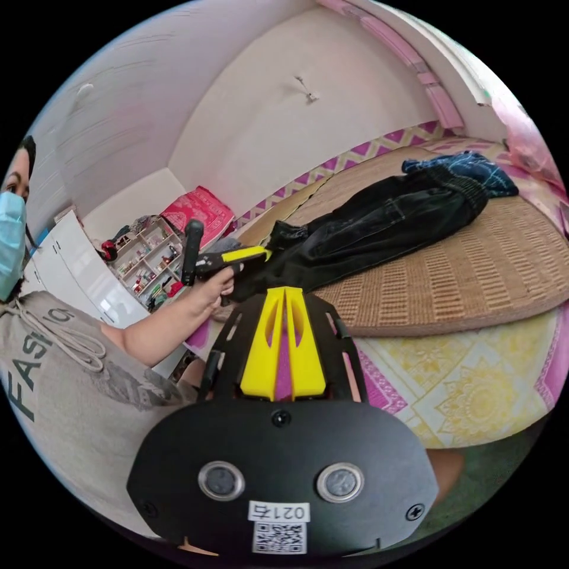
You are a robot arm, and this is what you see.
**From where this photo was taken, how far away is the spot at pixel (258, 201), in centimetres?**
251.9

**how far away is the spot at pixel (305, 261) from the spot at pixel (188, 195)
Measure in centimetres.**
329.6

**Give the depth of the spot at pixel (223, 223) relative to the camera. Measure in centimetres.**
283.6

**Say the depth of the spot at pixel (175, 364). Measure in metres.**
2.354

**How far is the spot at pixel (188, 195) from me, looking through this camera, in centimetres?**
251.5

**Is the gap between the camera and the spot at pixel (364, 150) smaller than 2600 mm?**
yes

